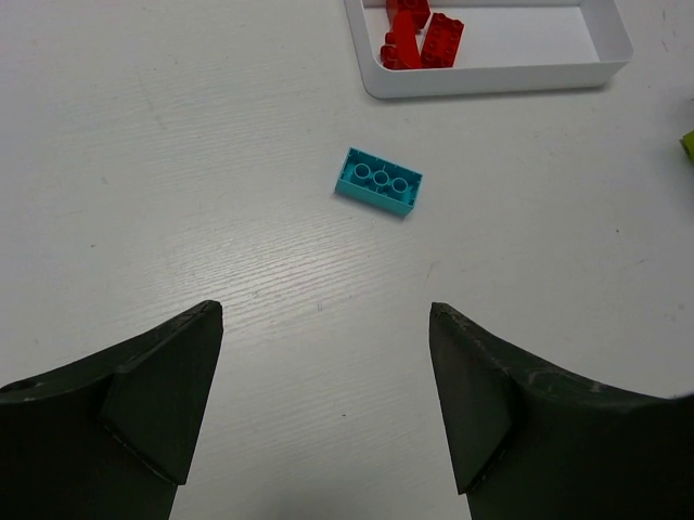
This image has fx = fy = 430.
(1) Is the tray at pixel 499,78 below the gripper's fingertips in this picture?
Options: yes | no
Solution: no
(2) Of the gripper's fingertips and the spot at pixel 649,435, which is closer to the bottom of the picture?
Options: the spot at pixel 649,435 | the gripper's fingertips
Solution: the spot at pixel 649,435
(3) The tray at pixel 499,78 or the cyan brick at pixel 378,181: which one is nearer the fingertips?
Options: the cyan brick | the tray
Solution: the cyan brick
